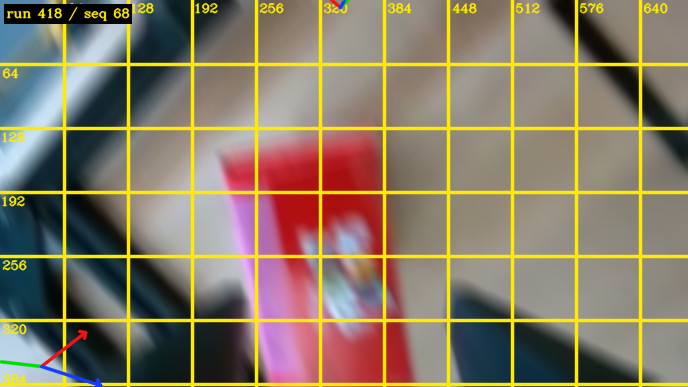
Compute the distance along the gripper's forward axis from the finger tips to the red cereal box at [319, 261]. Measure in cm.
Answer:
1.6 centimetres
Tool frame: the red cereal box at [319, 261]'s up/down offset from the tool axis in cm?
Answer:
0.6 centimetres up
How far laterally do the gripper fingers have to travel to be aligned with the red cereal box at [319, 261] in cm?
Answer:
0.8 centimetres left
